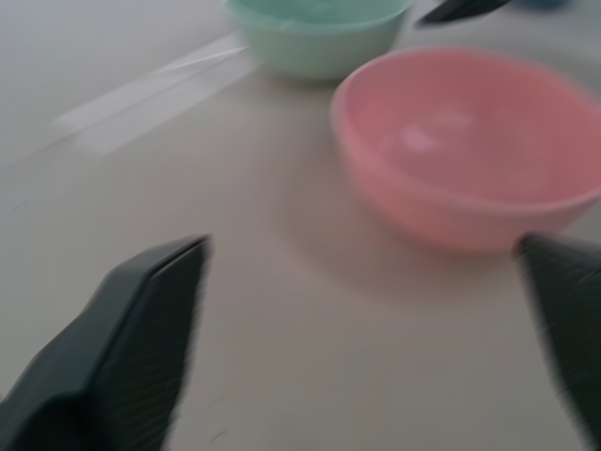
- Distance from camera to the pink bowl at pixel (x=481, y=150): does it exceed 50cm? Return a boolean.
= False
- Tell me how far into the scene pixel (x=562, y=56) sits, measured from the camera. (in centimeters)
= 37
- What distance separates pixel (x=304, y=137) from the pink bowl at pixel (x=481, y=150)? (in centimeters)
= 11
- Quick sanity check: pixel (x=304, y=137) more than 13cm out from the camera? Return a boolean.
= True
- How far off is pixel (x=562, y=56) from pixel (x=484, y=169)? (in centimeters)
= 19
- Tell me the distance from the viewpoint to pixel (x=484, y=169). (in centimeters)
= 26
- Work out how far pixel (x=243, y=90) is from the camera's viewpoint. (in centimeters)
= 33
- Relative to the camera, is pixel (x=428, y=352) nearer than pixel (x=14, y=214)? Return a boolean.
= True
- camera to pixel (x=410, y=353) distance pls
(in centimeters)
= 19
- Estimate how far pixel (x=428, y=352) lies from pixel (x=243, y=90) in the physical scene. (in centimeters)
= 22
